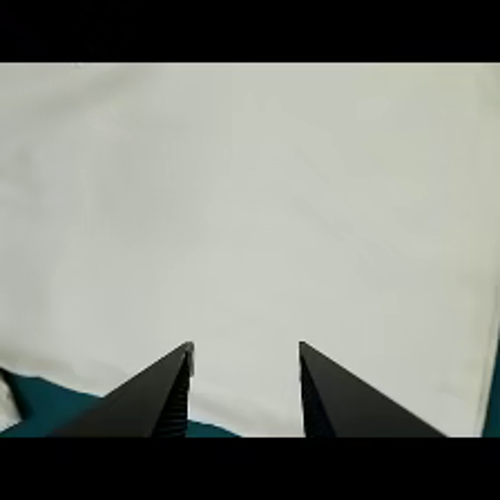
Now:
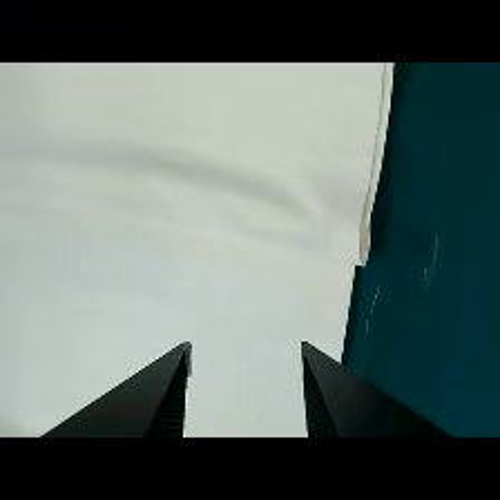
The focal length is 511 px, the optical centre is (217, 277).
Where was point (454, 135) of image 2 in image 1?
out of view
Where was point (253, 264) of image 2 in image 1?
[333, 324]
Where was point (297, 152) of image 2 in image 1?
[400, 226]
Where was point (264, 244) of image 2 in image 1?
[348, 307]
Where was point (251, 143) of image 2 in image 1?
[353, 208]
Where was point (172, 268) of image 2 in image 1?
[249, 314]
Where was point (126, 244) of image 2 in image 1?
[205, 282]
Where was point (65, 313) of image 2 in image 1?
[132, 337]
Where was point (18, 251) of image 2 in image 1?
[94, 269]
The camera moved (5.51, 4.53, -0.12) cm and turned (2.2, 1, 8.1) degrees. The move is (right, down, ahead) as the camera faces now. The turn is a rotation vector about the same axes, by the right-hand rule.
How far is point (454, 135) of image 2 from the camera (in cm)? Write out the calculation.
In image 1: out of view, so can't triangulate
Depth: about 31.0 cm
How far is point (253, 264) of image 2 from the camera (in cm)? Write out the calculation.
In image 1: (333, 324)
Lens distortion: small
Corrected for the turn = (333, 324) rotated by (-2.2, -1, -8.1) degrees = (331, 327)
Parallax in x = 331 - 253 = 78 px
Pixels from centre = 331 - 217 = 114 px
Depth = (focal length * move right - pixels from centre * move ahead) / parallax = (511 * 5.51 - 114 * (-0.12)) / 78 = (2815.61 - (-13.68)) / 78 = 2829.29 / 78 = 36.3 cm
